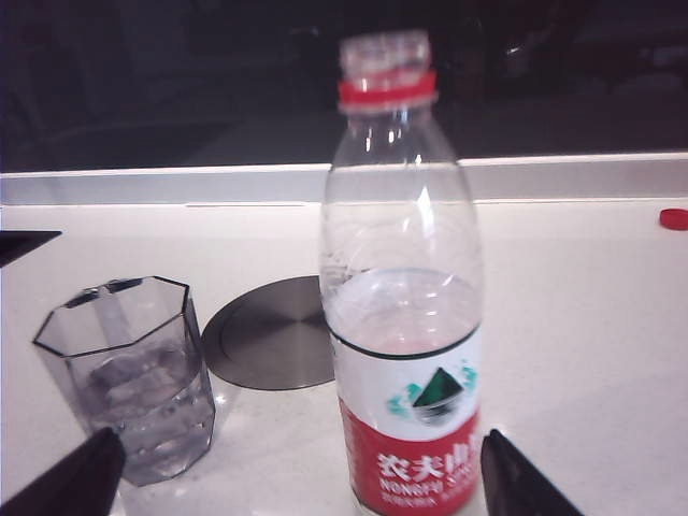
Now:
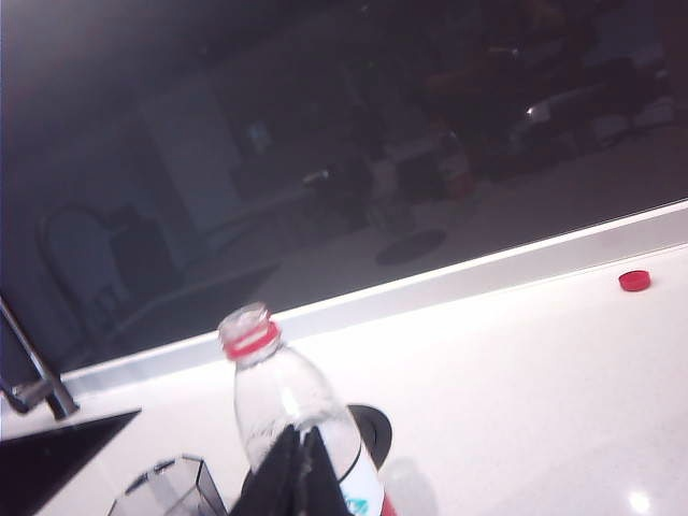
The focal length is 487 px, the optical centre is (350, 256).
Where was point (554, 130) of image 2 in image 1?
[630, 36]
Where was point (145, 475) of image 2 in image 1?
[92, 291]
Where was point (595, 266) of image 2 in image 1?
[612, 201]
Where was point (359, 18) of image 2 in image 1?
out of view
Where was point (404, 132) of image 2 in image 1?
out of view
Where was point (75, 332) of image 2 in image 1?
out of view
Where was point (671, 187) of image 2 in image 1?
out of view
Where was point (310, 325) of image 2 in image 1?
[281, 190]
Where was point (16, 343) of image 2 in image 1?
out of view
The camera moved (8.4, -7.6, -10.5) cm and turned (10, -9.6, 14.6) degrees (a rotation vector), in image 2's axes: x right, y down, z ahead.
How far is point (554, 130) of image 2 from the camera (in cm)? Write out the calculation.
Same point in image 1: (630, 36)
Lens distortion: small
With the camera's turn undone = (630, 36) rotated by (-10, 9.6, -14.6) degrees = (664, 40)
Disparity in x = 664 - 554 = 110 px
Pixels from centre = 664 - 350 = 314 px
Depth = (focal length * move right - pixels from centre * move ahead) / disparity = (487 * 8.4 - 314 * (-10.5)) / 110 = (4090.8 - (-3297)) / 110 = 7387.8 / 110 = 67.2 cm
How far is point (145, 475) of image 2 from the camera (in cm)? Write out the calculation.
Same point in image 1: (92, 291)
Lens distortion: small
With the camera's turn undone = (92, 291) rotated by (-10, 9.6, -14.6) degrees = (207, 425)
Disparity in x = 207 - 145 = 62 px
Pixels from centre = 207 - 350 = -143 px
Depth = (focal length * move right - pixels from centre * move ahead) / disparity = (487 * 8.4 - (-143) * (-10.5)) / 62 = (4090.8 - 1501.5) / 62 = 2589.3 / 62 = 41.8 cm
